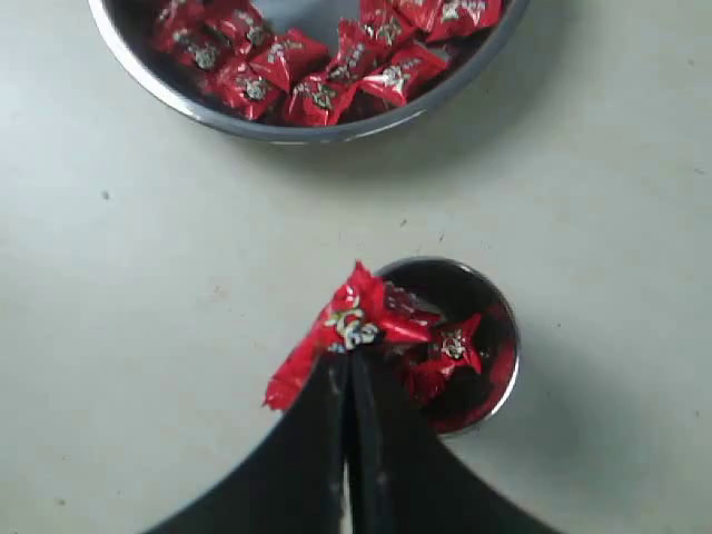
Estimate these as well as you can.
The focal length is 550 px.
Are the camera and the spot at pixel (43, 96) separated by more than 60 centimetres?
No

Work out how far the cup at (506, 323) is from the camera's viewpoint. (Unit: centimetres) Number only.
20.7

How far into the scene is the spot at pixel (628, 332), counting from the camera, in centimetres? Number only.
27.4

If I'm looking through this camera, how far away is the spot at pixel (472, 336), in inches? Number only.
9.4

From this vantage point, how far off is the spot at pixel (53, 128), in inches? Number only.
12.2

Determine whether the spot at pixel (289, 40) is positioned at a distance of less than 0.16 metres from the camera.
No

